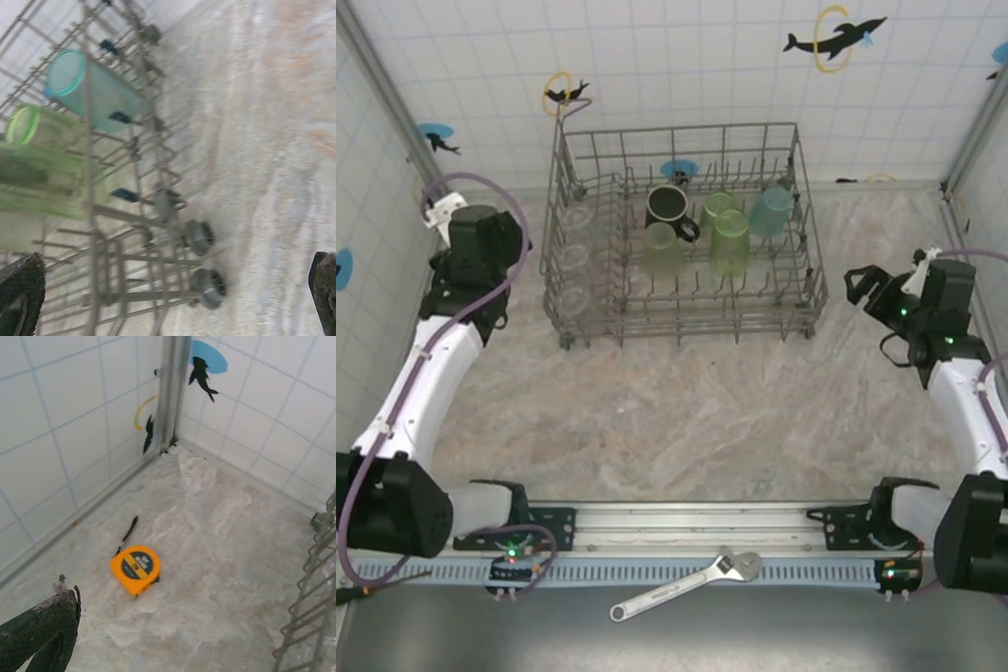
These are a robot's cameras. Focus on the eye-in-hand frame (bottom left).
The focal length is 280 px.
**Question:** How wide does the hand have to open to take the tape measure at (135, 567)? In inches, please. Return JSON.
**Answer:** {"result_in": 2.3}

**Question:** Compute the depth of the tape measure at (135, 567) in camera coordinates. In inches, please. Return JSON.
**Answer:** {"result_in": 14.2}

